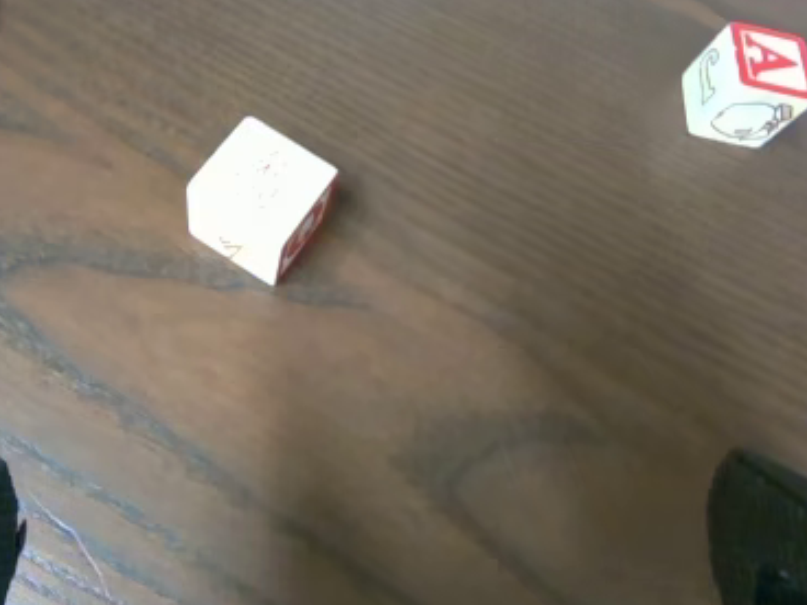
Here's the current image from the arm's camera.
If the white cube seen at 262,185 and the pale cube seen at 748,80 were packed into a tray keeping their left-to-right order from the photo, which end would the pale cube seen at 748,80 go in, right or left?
Right.
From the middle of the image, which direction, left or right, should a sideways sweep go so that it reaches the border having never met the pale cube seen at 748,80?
Left.
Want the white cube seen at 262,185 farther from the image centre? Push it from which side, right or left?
Right.
